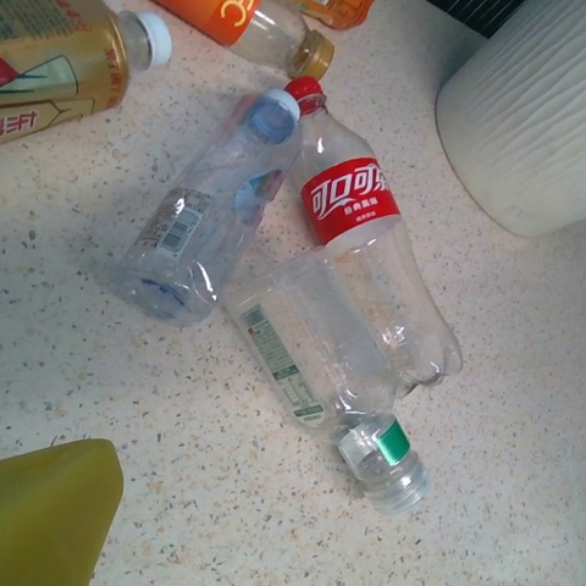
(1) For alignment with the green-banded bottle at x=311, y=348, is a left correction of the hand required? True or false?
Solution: true
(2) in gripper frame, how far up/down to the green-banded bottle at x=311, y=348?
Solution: down: 7.2 cm
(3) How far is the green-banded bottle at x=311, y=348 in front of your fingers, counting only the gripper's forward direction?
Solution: 14.9 cm
